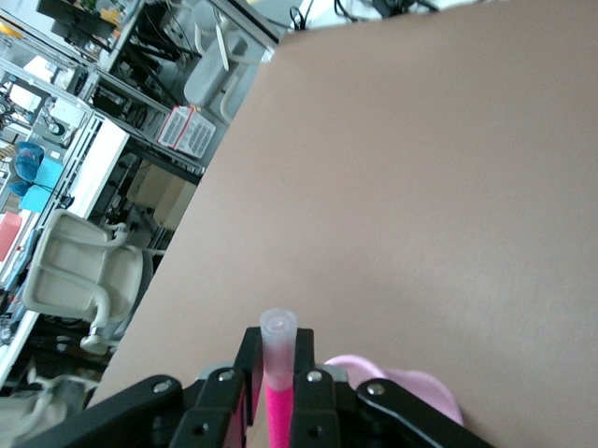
> I need the actual distance from the spot at pixel [136, 315] to the pink marker at [277, 397], not the on-screen one.
A: 0.109m
B: 0.387m
C: 0.728m
D: 0.206m
C
> Would you say the pink marker at [277, 397] is behind the spot at pixel [233, 140], depth-wise, from the camera's view?
A: Yes
B: No
B
> What distance separates the spot at pixel [484, 349] from the spot at pixel [527, 387]?
A: 0.076m
B: 0.038m
B
> What's the z-distance of the spot at pixel [484, 349] from the camera?
A: 0.292m
B: 0.435m
A
